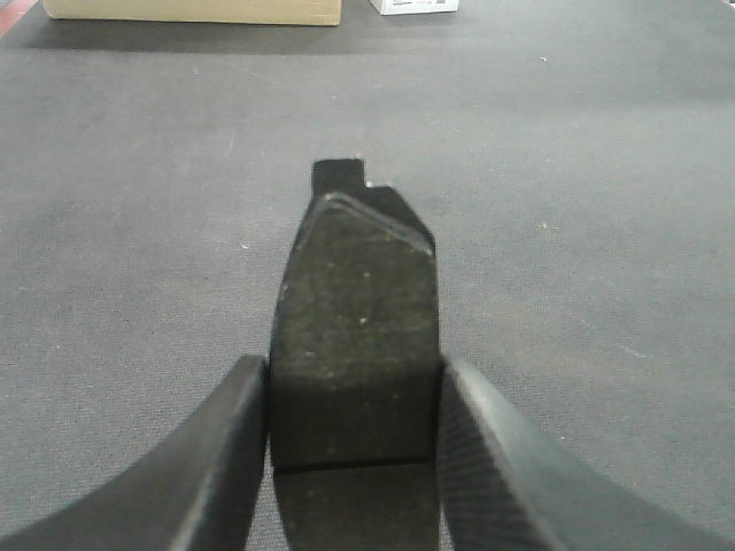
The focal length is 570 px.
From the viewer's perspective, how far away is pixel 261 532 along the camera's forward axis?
0.313m

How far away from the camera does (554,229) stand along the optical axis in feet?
1.739

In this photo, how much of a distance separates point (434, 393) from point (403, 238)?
0.107ft

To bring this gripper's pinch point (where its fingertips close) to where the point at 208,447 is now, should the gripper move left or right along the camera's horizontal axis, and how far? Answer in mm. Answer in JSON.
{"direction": "left", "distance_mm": 21}

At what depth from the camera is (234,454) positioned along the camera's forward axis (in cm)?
8.7

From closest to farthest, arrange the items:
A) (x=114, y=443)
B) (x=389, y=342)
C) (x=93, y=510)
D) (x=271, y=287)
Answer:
1. (x=93, y=510)
2. (x=389, y=342)
3. (x=114, y=443)
4. (x=271, y=287)

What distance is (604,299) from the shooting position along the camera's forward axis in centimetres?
46.1

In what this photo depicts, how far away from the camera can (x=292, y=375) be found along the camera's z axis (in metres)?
0.117

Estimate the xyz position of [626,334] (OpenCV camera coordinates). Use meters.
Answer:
(0.205, 0.064, 0.433)

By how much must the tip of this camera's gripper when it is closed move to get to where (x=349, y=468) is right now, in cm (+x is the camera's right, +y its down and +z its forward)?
(-0.1, 1.6, 0.0)

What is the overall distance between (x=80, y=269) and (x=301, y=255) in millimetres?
408

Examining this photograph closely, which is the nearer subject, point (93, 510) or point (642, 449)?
point (93, 510)

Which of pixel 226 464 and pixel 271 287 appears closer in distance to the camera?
pixel 226 464

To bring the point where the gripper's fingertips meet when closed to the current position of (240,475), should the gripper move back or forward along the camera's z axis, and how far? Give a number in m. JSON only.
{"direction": "back", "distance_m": 0.030}

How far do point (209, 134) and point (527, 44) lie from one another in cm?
53.5

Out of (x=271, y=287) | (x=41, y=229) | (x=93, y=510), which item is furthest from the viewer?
(x=41, y=229)

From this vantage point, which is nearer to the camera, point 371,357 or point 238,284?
point 371,357

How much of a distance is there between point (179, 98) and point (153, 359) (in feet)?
1.351

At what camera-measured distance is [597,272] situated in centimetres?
48.5

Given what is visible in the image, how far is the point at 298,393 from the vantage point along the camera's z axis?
0.117 metres

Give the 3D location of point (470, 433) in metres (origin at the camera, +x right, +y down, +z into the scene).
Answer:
(0.019, 0.030, 0.094)

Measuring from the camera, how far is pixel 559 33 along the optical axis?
927 millimetres

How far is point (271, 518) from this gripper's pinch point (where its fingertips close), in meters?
0.236

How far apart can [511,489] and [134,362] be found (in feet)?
1.206

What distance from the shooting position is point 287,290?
117mm

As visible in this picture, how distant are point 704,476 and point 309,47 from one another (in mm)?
722

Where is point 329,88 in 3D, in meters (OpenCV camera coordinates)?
(-0.034, -0.211, 0.741)
